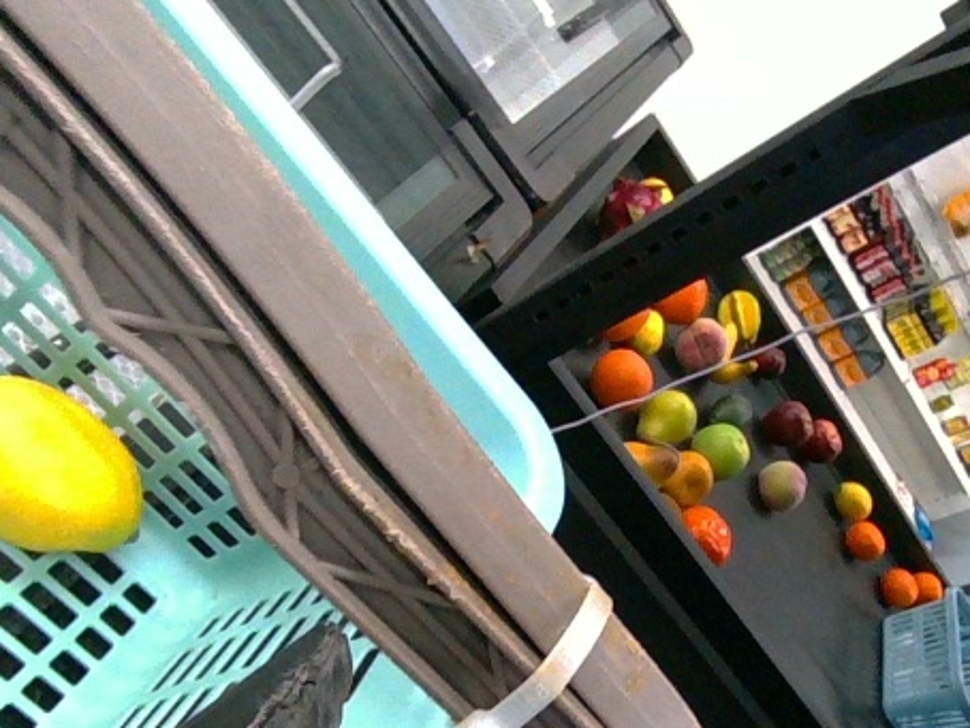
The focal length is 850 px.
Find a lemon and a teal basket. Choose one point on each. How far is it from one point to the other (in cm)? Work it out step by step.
Lemon: at (28, 464), depth ≈ 31.3 cm
Teal basket: at (503, 423), depth ≈ 32.6 cm
Difference in the image plane ≈ 17.6 cm
Depth difference = 32.6 - 31.3 = 1.3 cm
Distance = √(difference in the image plane² + depth difference²) = √(17.6² + 1.3²) = 17.6 cm
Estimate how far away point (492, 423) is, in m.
0.33
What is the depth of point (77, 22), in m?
0.09
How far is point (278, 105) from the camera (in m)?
0.29
